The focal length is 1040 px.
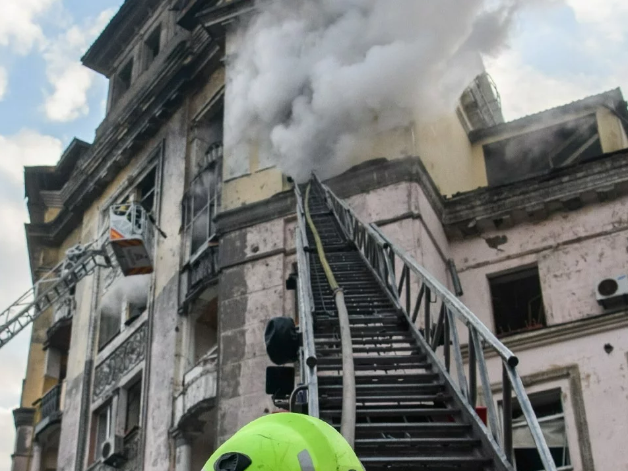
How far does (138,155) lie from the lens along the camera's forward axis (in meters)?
26.7

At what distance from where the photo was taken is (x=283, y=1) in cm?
2204

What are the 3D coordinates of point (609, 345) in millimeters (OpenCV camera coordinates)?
(4618, 1712, 15902)

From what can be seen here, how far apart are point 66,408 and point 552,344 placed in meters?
13.4

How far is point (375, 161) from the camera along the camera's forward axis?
1879 centimetres

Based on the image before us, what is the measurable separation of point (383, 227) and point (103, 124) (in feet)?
45.6

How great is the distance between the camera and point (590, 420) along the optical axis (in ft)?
49.9

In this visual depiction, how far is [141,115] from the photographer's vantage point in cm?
2648

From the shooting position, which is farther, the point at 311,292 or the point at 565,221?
the point at 565,221

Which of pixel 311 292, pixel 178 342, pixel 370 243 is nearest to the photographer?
pixel 311 292

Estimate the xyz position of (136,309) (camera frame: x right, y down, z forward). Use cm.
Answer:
(-408, 173, 2399)

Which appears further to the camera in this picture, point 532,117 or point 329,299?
point 532,117

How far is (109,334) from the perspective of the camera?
25.0 meters

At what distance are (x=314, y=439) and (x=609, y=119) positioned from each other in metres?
21.9

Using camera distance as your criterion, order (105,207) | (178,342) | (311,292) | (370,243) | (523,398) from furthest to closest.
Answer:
(105,207)
(178,342)
(370,243)
(311,292)
(523,398)

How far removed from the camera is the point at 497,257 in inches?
714

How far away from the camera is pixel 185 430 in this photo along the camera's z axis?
18.5m

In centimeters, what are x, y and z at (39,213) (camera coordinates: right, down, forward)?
(-836, -64, 3220)

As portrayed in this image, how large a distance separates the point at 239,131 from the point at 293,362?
476 inches

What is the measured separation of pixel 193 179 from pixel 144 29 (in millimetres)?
8263

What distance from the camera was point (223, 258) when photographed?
19.2 meters

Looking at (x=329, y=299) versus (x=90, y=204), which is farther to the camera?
(x=90, y=204)

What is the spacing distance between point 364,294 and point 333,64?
7680 mm
